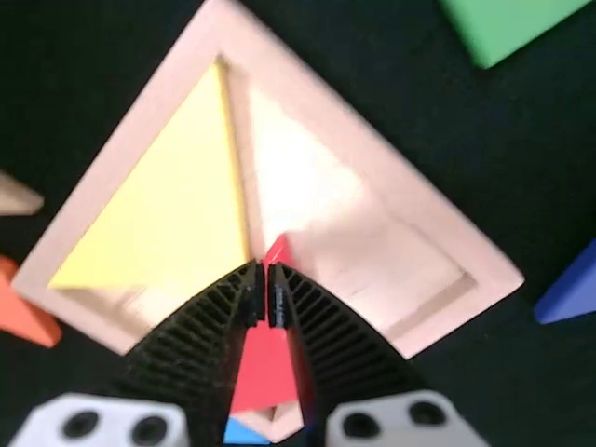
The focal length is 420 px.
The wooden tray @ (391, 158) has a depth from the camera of 0.12 m.
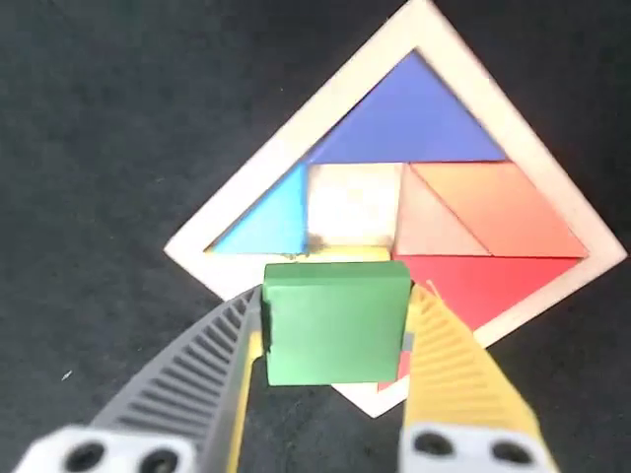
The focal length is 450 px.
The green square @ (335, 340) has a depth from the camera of 0.12 m.
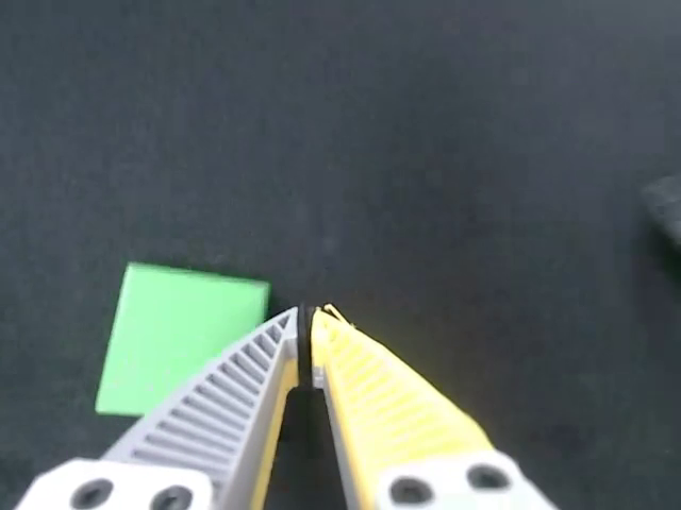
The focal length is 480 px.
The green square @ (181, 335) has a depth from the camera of 0.12 m.
